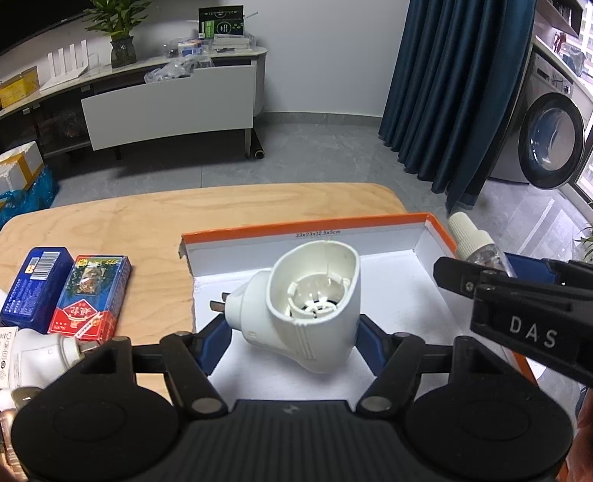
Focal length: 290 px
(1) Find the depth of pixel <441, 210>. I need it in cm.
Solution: 106.1
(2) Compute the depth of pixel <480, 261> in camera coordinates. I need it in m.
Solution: 0.145
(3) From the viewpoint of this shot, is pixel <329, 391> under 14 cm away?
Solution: No
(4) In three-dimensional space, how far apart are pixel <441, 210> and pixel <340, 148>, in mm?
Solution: 567
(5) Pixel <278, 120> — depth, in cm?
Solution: 147.3
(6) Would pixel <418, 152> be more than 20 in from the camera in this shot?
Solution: Yes
